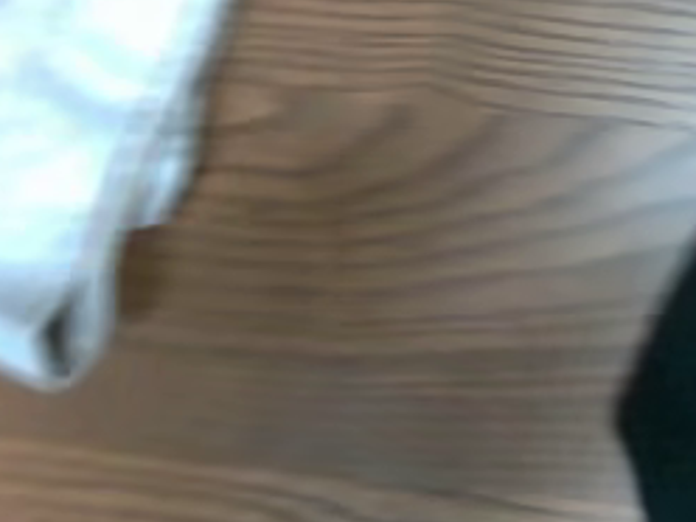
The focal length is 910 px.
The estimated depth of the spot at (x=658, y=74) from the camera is 26.7 centimeters.
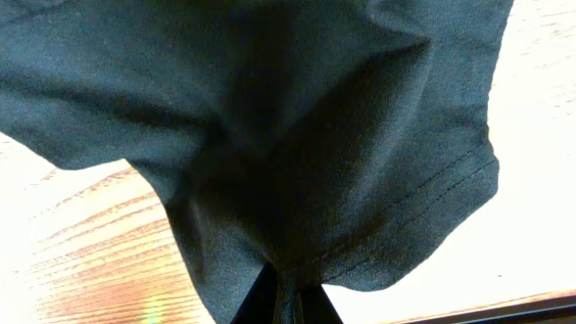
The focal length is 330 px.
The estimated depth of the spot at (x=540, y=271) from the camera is 21.2 centimeters.
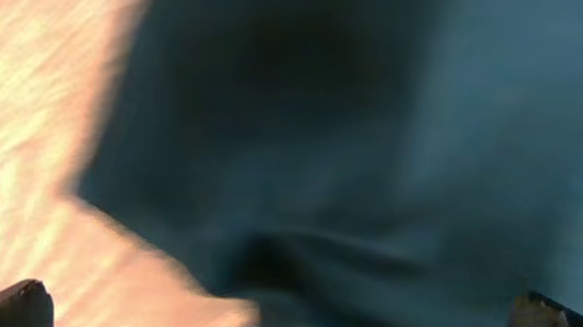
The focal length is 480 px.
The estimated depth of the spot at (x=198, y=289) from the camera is 22.2 centimeters.
